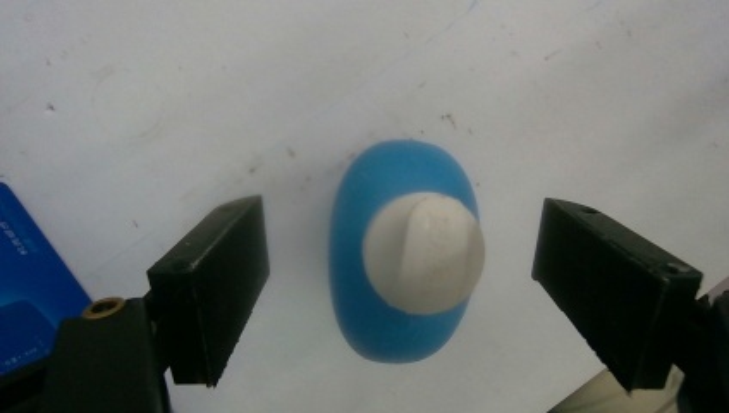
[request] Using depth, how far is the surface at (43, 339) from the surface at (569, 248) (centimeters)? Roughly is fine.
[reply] Around 28cm.
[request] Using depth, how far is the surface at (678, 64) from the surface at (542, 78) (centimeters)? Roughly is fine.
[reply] Around 12cm.
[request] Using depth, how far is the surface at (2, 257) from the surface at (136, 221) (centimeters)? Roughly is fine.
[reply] Around 7cm.
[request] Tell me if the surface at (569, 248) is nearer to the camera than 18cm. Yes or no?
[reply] yes
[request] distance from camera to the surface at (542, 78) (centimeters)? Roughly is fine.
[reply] 29cm or so.
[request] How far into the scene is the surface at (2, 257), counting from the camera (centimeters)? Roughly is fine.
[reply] Looks like 23cm.
